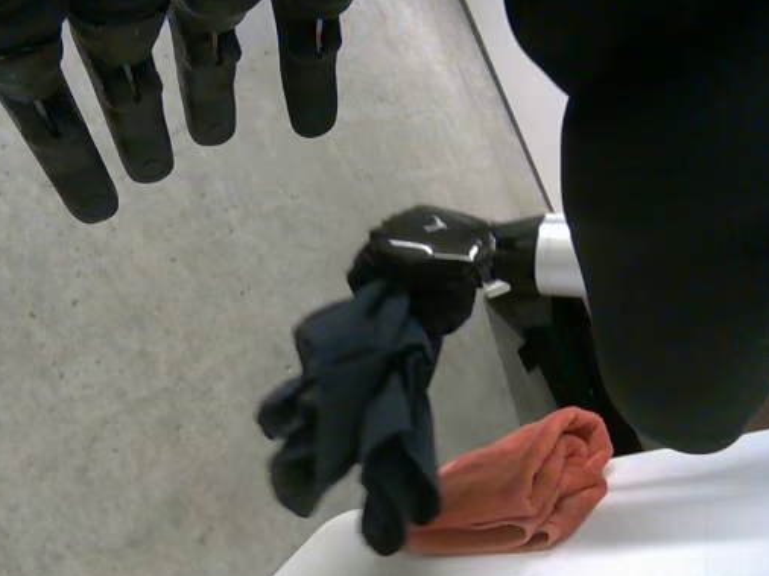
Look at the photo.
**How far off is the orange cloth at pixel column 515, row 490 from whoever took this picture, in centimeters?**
The camera is 58.0 cm from the orange cloth at pixel column 515, row 490.

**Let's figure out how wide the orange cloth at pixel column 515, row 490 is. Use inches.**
4.5 in, roughly.

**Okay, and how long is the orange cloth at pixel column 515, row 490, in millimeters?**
That's around 253 mm.

